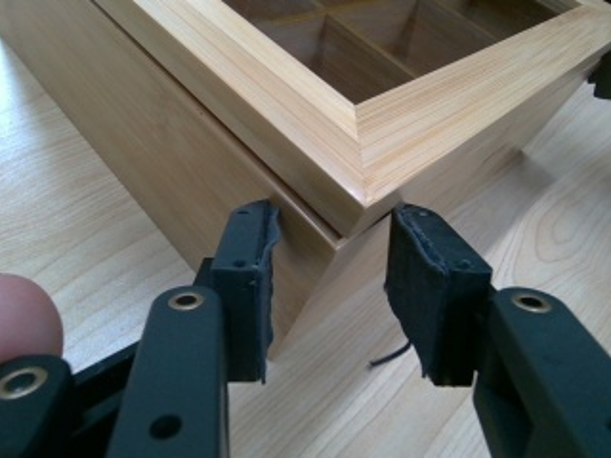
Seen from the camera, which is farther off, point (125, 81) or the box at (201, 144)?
It would be point (125, 81).
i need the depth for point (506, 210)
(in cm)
Looks like 24.1 cm.
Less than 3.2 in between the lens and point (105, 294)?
no
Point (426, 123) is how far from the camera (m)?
Point (426, 123) sits about 0.102 m away.
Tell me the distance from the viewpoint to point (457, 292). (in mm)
Close to 71 mm.
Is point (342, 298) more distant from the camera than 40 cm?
no
